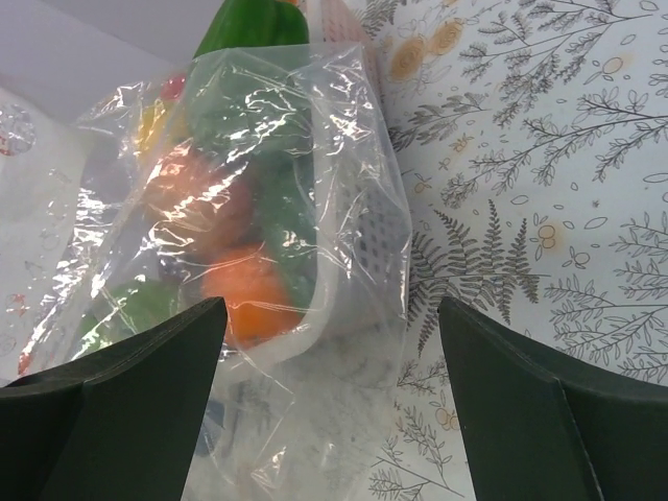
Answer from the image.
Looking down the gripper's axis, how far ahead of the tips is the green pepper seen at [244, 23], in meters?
0.158 m
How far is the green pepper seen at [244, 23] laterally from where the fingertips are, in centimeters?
left: 4.8 cm
